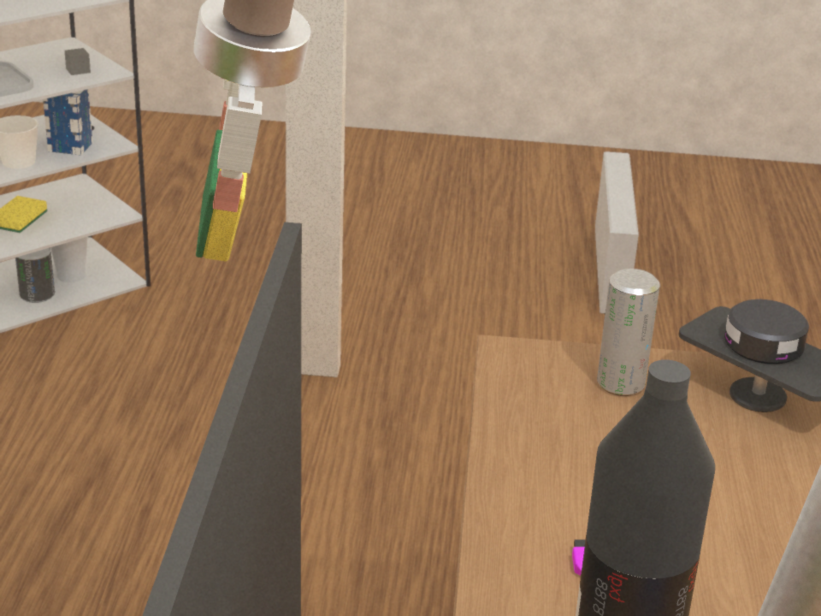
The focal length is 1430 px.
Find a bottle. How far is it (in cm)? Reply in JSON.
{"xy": [648, 506], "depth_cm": 103.6}
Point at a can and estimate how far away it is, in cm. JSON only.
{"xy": [766, 331], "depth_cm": 150.1}
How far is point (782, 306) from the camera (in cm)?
154.8
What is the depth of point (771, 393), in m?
1.565
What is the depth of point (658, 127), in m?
3.843
